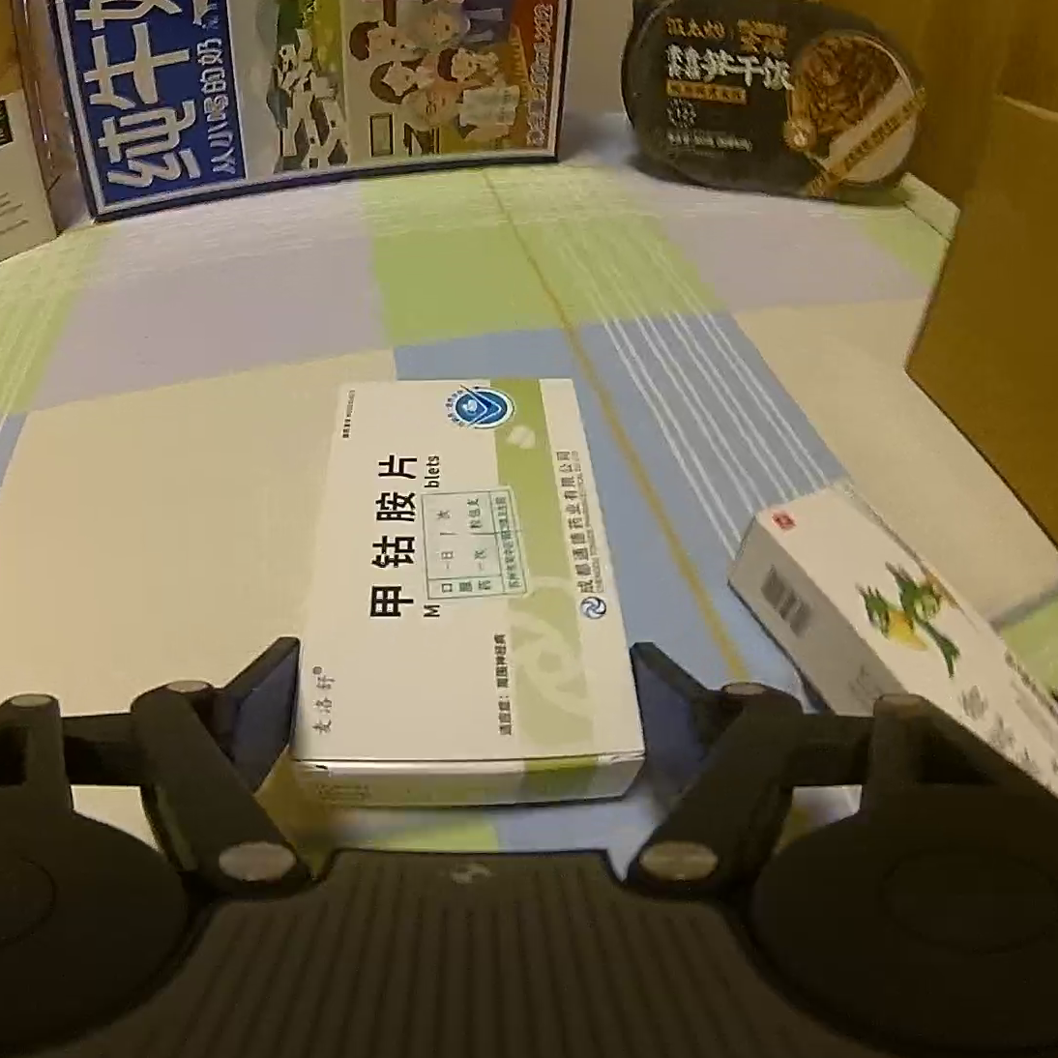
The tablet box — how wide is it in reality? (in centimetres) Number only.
6.5
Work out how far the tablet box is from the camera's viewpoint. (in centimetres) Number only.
15.3
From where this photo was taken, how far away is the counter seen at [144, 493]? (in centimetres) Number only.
21.4
